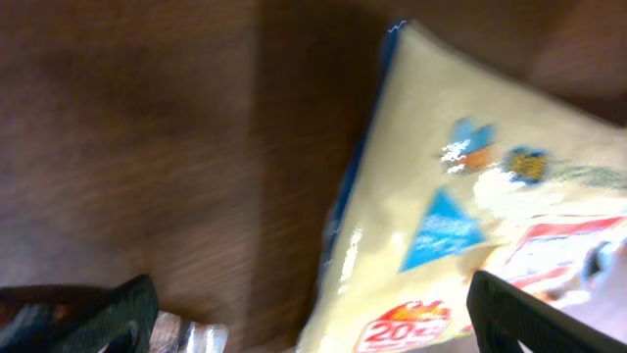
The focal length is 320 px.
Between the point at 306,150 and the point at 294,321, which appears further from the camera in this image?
the point at 294,321

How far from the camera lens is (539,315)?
0.067 metres

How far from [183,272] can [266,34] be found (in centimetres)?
7.6

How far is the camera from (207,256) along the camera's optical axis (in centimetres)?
10.2

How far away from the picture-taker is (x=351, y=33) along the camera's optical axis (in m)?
0.094

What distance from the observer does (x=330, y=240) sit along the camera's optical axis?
121 millimetres

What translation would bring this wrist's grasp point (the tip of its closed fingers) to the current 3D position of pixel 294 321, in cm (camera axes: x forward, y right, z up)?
(3.6, -0.7, -2.6)

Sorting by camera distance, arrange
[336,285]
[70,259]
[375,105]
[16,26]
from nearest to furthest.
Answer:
[16,26] < [70,259] < [375,105] < [336,285]

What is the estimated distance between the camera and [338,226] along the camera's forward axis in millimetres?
119

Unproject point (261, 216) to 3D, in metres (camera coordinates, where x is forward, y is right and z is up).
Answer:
(0.105, -0.018, -0.013)

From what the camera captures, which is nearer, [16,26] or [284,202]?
[16,26]

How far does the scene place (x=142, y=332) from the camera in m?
0.088

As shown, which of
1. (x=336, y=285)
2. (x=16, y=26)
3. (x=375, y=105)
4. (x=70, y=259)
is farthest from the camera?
(x=336, y=285)

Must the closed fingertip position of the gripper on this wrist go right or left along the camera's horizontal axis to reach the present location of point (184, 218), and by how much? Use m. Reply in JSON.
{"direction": "left", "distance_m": 0.037}

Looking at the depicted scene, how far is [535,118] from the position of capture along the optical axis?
12.5 cm

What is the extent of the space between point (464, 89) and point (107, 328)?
12.7cm

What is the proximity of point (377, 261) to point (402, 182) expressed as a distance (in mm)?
35

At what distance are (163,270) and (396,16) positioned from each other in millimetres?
106

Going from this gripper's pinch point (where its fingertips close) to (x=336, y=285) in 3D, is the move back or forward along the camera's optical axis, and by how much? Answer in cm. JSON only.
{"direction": "forward", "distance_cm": 3.3}

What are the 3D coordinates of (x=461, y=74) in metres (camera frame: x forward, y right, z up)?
(0.111, 0.052, 0.036)

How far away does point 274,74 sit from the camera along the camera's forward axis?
0.292 ft

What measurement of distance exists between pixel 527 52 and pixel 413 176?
73 mm

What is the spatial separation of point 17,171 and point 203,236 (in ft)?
0.155

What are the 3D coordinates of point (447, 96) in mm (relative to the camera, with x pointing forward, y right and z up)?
(109, 46, 28)

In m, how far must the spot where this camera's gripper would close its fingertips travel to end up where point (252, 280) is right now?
0.028

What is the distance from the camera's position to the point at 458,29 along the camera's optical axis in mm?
110

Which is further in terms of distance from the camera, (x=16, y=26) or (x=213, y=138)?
(x=213, y=138)
